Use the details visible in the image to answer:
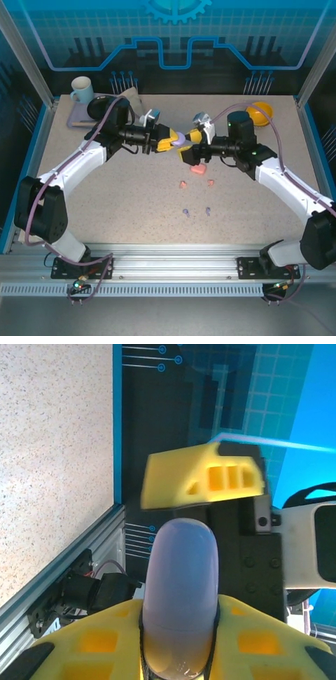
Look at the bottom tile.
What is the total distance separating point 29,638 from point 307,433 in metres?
0.691

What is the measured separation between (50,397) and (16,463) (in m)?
0.120

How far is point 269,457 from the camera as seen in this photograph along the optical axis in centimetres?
64.8

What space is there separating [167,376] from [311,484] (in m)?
0.426

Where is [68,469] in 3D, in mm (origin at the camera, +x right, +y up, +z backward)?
(-178, 76, -491)

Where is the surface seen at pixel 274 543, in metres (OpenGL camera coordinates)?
(0.061, -0.018, -0.156)

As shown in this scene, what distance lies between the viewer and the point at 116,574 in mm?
508

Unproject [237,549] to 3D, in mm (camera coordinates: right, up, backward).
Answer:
(43, -23, -169)

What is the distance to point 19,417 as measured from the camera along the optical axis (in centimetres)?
35.8

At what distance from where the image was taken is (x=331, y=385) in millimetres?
559

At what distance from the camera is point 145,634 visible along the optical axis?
72 millimetres

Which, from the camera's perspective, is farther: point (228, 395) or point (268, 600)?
point (228, 395)

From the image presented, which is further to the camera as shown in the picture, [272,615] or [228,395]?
[228,395]

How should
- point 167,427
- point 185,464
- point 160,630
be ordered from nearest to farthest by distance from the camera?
point 160,630, point 185,464, point 167,427

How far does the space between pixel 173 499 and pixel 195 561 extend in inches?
1.48

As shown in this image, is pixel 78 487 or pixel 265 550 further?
pixel 78 487

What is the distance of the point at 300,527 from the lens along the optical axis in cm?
15.7

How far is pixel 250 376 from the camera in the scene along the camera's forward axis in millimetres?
589

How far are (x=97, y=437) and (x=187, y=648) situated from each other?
1.844ft

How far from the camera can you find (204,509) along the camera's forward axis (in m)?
0.175

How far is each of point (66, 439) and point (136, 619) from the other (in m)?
0.455

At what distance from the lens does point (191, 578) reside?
6.9 centimetres

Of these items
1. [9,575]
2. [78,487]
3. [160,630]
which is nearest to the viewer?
[160,630]
